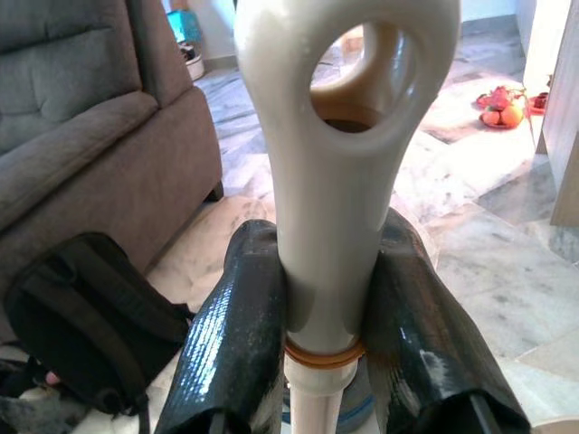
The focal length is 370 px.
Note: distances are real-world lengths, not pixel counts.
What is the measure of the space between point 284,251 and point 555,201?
1160 mm

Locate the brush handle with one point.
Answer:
[339, 163]

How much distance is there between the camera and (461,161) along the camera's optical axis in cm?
136.4

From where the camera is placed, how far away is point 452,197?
1216mm

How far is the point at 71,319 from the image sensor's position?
2.691 feet

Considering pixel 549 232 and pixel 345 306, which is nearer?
pixel 345 306

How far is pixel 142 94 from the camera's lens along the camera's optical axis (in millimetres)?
1087

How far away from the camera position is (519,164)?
1273 mm

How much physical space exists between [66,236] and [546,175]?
1410 millimetres

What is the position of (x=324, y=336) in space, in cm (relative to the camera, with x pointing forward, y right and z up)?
(8.4, 0.7, -2.8)

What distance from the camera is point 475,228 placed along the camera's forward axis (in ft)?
3.572

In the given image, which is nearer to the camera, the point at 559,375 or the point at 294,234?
the point at 294,234

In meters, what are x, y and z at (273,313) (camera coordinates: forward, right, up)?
(0.063, -0.003, -0.017)

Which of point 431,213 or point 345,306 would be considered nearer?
point 345,306

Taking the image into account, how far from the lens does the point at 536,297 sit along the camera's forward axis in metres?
0.873

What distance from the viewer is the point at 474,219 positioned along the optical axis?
111.7 cm

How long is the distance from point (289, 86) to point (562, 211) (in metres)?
1.172

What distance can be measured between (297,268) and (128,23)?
1.212 m
